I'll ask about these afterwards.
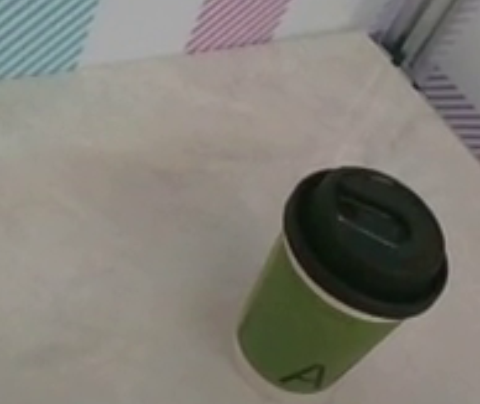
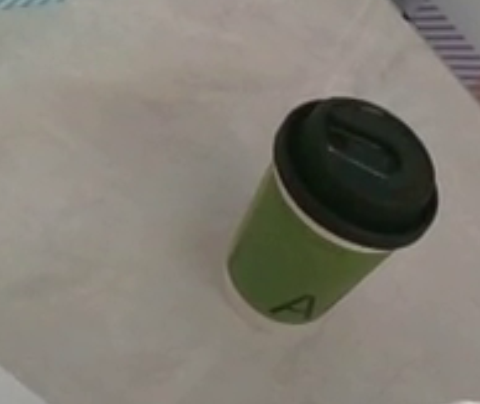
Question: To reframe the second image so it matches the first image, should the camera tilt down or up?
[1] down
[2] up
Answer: 2

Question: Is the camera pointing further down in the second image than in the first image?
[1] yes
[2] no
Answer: 1

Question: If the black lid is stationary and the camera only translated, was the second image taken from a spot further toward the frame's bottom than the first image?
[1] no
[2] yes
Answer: 2

